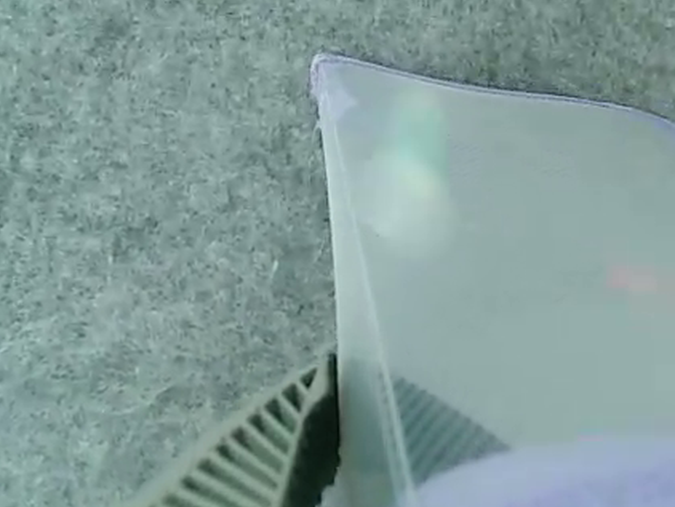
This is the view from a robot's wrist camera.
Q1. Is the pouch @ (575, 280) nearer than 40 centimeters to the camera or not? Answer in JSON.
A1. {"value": true}

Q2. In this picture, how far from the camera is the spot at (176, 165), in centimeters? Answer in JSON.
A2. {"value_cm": 22.5}

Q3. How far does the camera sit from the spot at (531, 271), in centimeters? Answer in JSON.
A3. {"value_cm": 20.2}

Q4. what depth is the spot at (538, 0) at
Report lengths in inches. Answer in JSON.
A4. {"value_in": 9.5}

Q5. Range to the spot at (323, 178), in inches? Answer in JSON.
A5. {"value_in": 9.0}

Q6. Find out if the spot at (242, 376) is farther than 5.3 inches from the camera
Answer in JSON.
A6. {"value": true}

